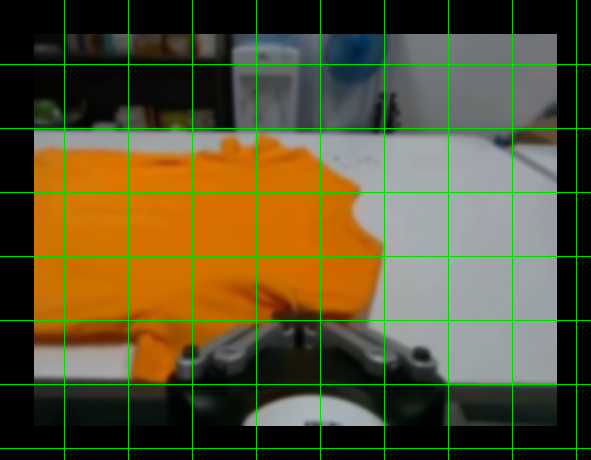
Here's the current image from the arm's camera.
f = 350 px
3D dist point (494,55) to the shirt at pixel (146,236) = 217cm
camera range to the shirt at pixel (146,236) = 38cm
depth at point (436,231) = 43cm
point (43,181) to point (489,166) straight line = 72cm
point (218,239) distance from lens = 38cm
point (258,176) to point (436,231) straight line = 27cm
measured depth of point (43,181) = 49cm
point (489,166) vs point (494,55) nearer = Point (489,166)
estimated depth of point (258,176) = 54cm
